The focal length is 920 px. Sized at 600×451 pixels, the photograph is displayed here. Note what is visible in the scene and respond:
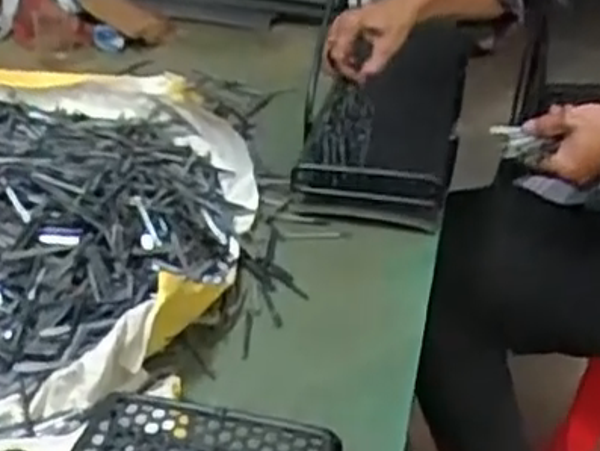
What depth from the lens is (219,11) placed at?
1.683 metres

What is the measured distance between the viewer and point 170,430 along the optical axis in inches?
21.70

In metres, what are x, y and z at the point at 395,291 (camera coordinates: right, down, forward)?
(0.085, 0.059, 0.845)

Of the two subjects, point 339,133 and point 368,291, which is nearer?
point 368,291

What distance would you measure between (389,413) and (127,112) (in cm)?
62.8

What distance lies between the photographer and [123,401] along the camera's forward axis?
1.880 ft

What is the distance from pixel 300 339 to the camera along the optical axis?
76.3 cm

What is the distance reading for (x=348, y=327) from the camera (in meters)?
0.780

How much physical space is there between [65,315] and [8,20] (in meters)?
0.932

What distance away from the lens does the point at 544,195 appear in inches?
46.29

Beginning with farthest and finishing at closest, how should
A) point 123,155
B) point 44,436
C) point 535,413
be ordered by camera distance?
1. point 535,413
2. point 123,155
3. point 44,436

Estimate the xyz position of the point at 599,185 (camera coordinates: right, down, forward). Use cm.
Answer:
(34.2, -4.6, 108.9)

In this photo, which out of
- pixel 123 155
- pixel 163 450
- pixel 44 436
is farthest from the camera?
pixel 123 155

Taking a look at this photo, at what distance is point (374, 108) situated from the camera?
1004mm

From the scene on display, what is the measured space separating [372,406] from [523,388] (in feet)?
2.172

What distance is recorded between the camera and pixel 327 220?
952 millimetres

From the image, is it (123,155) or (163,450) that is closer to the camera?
(163,450)

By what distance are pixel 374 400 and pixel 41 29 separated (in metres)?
0.976

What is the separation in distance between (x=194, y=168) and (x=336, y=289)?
252mm

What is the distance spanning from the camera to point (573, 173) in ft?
3.139

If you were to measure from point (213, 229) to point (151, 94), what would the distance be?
0.342m

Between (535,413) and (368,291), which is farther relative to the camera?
(535,413)

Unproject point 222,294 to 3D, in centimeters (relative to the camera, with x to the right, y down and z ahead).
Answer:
(-6.6, 5.8, 78.3)
